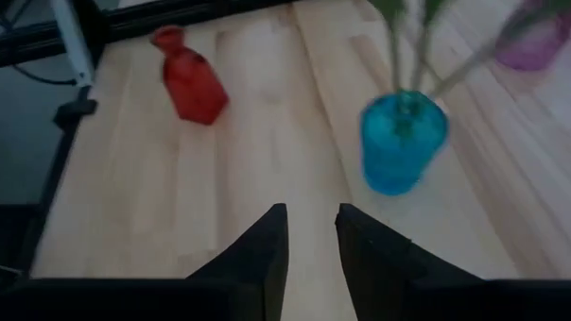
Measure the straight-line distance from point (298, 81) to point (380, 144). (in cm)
19.7 cm
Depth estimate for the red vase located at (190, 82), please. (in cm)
34.8 cm
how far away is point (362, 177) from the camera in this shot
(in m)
0.308 m
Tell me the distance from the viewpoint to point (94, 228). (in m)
0.321 m
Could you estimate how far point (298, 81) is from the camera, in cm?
40.5 cm
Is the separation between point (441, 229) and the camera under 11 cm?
no
